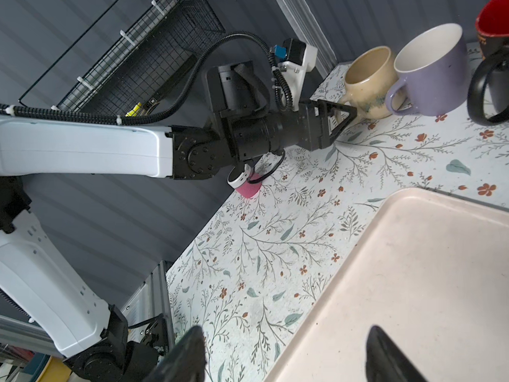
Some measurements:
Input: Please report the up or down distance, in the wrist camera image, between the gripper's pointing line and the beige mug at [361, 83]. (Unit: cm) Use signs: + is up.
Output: 5.1
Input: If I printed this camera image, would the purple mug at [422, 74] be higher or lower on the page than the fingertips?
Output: higher
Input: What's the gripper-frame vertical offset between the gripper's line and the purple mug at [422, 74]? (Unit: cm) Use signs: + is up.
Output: 6.8
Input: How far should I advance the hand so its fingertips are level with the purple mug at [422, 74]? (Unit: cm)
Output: 30.8
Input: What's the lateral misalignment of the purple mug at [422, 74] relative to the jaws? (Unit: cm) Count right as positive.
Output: 17.5
